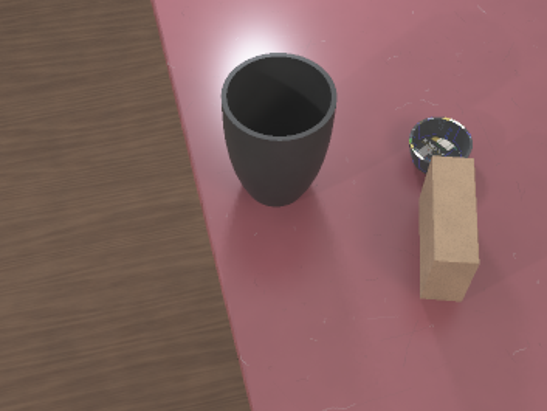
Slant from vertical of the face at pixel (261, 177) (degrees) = 7
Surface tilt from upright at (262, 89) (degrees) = 3
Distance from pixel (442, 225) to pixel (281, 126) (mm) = 184
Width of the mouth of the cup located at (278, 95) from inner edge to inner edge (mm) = 86
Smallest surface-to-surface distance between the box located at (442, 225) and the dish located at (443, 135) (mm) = 21
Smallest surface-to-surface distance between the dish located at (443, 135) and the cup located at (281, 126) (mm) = 87
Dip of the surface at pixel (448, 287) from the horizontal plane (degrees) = 90
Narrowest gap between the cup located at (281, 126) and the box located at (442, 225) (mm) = 89
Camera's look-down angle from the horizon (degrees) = 55
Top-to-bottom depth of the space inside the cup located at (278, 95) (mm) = 111
